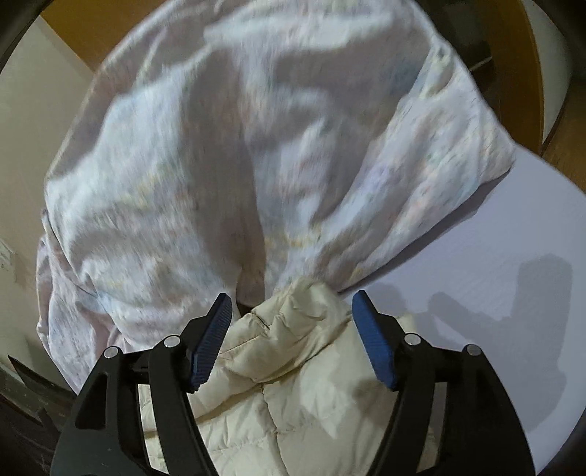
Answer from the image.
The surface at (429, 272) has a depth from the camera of 7.2 inches.
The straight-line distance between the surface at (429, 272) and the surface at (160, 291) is 11.2 inches.
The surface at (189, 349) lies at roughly 2.8 inches from the camera.
